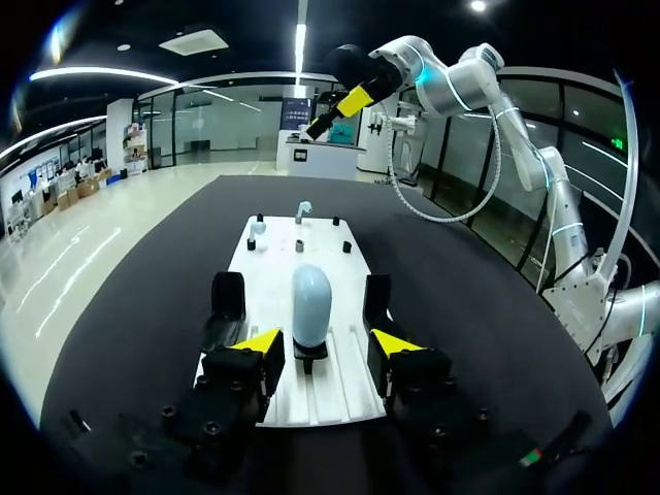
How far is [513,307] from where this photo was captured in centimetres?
21.3

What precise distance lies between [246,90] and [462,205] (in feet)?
15.38

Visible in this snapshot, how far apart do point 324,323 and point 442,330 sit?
133mm

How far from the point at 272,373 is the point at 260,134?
15.777ft

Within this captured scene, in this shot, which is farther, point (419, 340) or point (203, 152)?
point (203, 152)

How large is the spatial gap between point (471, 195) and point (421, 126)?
134.0 centimetres

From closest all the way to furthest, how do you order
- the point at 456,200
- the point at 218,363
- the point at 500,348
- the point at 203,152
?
the point at 218,363, the point at 500,348, the point at 456,200, the point at 203,152

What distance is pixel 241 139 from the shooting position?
3.89m

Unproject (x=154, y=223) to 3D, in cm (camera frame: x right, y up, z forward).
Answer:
(-182.4, 28.4, 165.1)

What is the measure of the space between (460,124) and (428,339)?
3632 mm

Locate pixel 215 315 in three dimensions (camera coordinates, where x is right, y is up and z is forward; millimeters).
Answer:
(-91, -49, 145)

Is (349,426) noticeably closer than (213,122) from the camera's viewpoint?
Yes

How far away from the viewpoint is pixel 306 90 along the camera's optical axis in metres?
3.54

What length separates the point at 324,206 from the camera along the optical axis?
0.45 metres

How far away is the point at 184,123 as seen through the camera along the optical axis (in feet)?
11.20

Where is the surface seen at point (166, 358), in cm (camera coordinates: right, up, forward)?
(-13.2, -8.5, 11.9)

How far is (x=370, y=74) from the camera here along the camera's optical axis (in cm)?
21.7

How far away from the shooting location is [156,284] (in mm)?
187

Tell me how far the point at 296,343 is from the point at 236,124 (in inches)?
194.63

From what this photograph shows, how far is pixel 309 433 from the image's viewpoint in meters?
0.10

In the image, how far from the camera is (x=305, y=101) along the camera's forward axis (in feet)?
11.06

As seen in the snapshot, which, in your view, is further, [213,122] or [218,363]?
[213,122]

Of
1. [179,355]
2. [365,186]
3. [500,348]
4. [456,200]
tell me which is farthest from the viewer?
[456,200]
